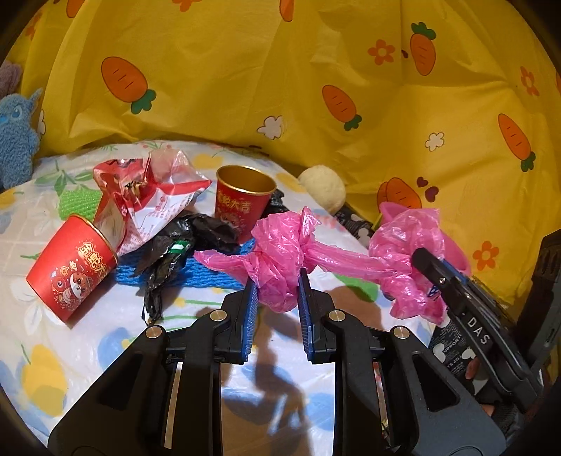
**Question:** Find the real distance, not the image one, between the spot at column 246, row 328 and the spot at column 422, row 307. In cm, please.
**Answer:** 14.2cm

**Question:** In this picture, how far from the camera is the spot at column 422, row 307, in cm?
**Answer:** 13.2cm

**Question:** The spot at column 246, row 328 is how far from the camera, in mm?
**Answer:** 76mm

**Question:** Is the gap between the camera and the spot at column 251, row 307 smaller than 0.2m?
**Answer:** yes

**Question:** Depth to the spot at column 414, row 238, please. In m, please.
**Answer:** 0.160m

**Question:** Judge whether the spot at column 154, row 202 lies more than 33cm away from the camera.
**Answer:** no

